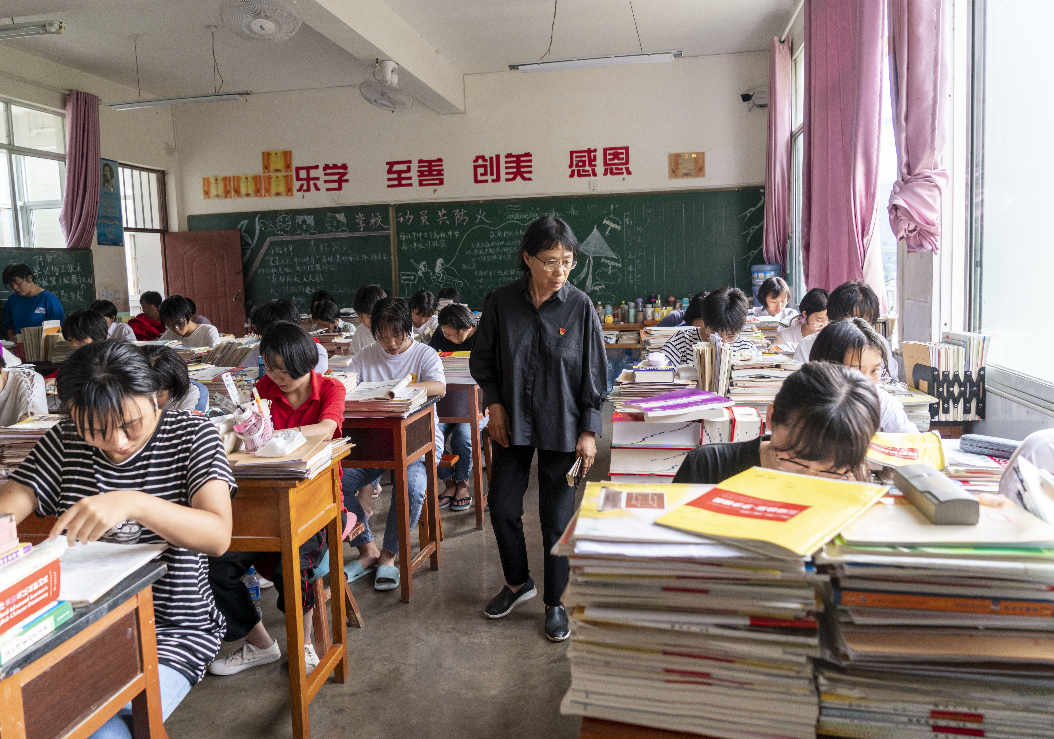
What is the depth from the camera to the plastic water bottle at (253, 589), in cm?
262.1
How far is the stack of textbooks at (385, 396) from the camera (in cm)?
257.8
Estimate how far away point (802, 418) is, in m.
1.190
